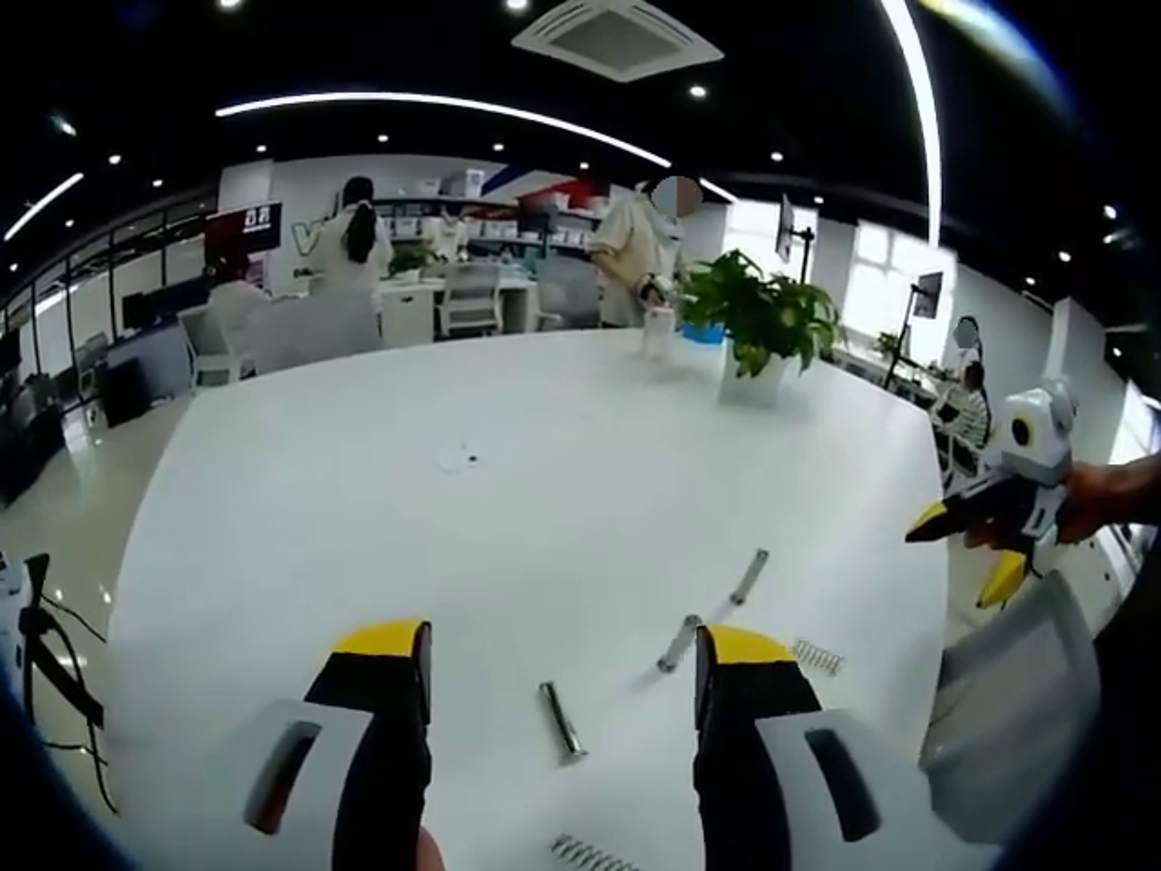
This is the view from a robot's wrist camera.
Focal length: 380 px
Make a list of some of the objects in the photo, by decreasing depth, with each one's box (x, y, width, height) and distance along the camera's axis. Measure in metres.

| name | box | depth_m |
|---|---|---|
| green potted plant | [873, 332, 27, 25] | 2.882 |
| green potted plant | [388, 245, 42, 34] | 2.855 |
| gray office chair | [437, 263, 65, 75] | 2.733 |
| white desk | [374, 274, 165, 74] | 2.481 |
| gray office chair | [249, 290, 132, 86] | 0.881 |
| green potted plant | [682, 250, 162, 153] | 0.685 |
| white desk | [105, 330, 842, 541] | 0.409 |
| metal spring | [793, 639, 51, 36] | 0.248 |

